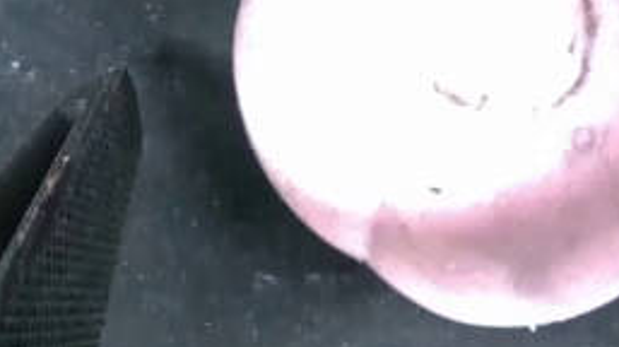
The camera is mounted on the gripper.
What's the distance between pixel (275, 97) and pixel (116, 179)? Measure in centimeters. About 3.4 centimeters, straight-line.
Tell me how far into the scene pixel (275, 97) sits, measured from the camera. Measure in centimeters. It's roughly 9.4 centimeters from the lens.
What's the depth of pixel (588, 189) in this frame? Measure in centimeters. 8.4 centimeters.
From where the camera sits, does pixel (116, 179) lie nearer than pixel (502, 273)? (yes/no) no
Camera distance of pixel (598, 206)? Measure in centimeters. Pixel (598, 206) sits about 8.5 centimeters away.
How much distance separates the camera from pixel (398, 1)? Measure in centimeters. About 8.2 centimeters.
